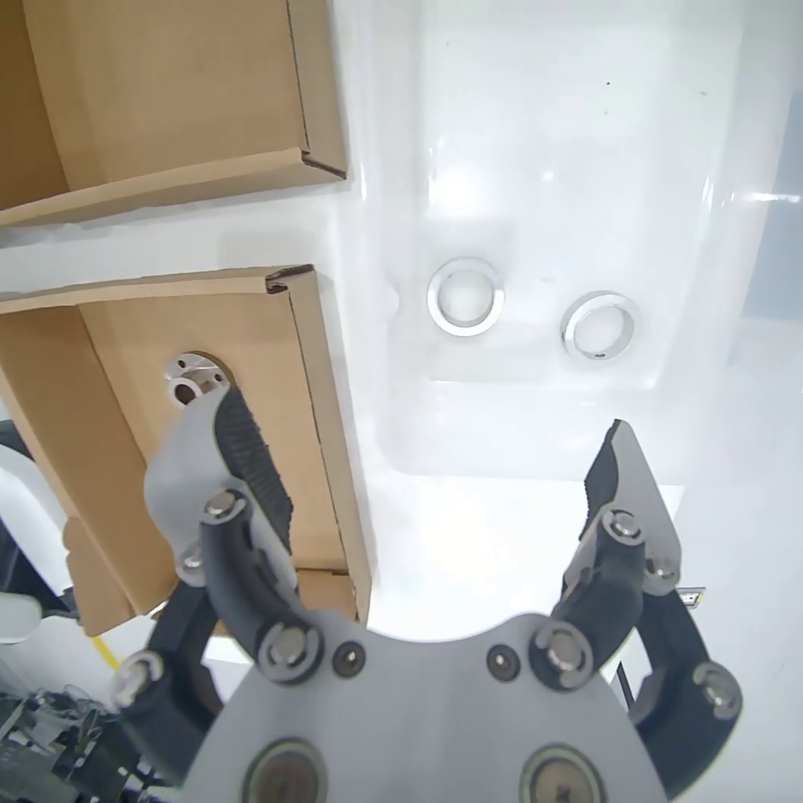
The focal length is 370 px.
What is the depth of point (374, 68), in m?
0.19
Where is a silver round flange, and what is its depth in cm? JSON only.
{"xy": [476, 268], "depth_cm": 22.3}
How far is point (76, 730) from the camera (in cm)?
232.5
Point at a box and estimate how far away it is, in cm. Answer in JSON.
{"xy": [97, 107], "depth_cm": 21.0}
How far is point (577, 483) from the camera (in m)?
0.30
